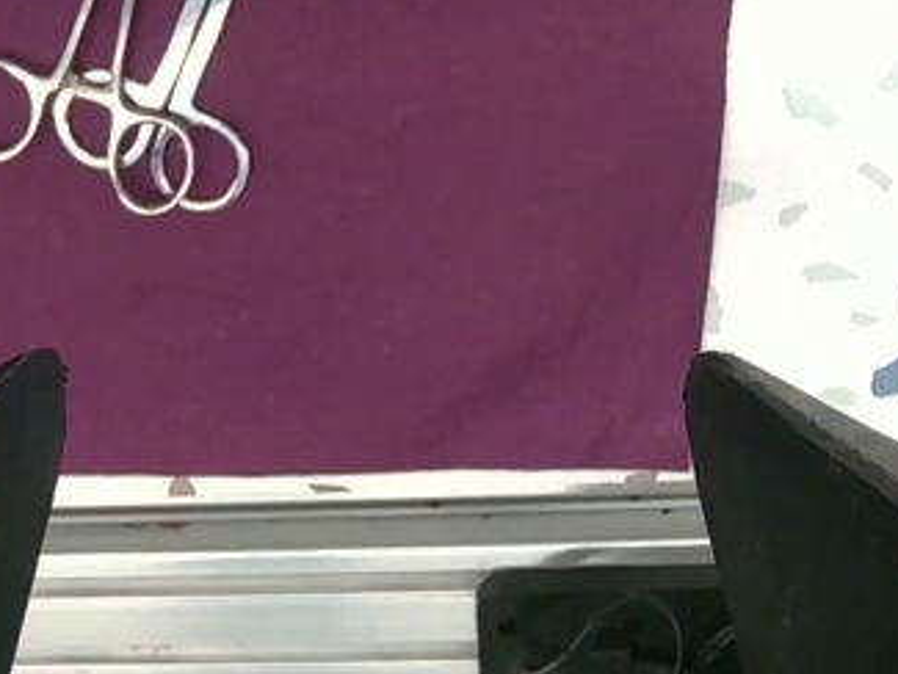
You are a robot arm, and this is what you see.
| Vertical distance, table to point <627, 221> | 0.0 centimetres |
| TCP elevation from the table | 15.2 centimetres |
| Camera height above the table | 28.2 centimetres |
